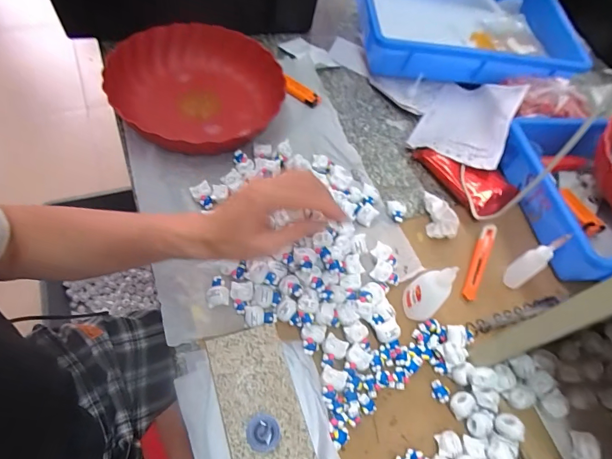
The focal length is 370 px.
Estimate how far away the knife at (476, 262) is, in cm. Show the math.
Edges: (491, 223), (465, 301)
Actual size across the line of sight ≈ 10.4 cm
Apparent size = √((491 - 465)² + (301 - 223)²) = 82 px
Distance = focal length · actual size / apparent size = 370 · 10.4 / 82 = 46.9 cm
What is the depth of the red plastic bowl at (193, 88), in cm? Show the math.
Edges: (102, 87), (285, 87)
Actual size across the line of sight ≈ 26.3 cm
Apparent size = 285 - 102 = 183 px
Distance = focal length · actual size / apparent size = 370 · 26.3 / 183 = 53.2 cm
